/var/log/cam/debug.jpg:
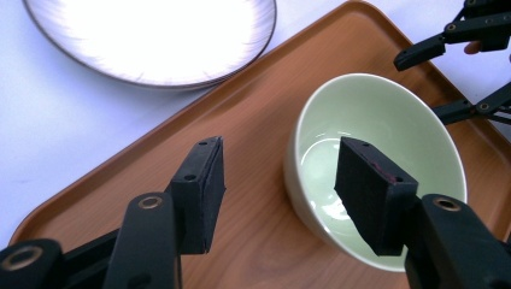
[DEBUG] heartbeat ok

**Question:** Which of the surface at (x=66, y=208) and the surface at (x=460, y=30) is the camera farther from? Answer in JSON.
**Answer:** {"estimate": "surface at (x=460, y=30)"}

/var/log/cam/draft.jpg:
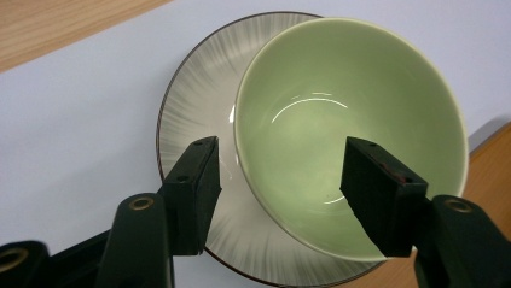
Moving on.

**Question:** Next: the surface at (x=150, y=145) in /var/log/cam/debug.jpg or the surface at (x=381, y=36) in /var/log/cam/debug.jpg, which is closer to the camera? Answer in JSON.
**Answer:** {"estimate": "surface at (x=150, y=145) in /var/log/cam/debug.jpg"}

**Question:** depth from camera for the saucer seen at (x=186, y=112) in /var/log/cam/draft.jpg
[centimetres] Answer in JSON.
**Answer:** {"estimate_cm": 23}

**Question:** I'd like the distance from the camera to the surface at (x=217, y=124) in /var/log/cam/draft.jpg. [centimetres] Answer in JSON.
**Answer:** {"estimate_cm": 24}

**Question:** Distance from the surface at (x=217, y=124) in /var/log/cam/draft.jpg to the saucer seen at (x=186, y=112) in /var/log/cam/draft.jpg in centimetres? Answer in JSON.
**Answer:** {"estimate_cm": 3}

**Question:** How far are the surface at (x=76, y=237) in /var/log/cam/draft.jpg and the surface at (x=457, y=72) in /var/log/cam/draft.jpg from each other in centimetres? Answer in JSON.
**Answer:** {"estimate_cm": 44}

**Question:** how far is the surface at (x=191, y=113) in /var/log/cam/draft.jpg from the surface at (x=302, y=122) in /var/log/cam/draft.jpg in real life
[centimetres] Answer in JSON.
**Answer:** {"estimate_cm": 10}

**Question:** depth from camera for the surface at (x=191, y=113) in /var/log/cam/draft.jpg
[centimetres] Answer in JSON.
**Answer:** {"estimate_cm": 24}

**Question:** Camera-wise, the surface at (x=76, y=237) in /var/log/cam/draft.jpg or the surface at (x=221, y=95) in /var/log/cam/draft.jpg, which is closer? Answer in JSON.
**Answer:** {"estimate": "surface at (x=76, y=237) in /var/log/cam/draft.jpg"}

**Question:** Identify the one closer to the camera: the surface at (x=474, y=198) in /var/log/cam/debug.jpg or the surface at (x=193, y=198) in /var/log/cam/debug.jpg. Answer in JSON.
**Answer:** {"estimate": "surface at (x=193, y=198) in /var/log/cam/debug.jpg"}

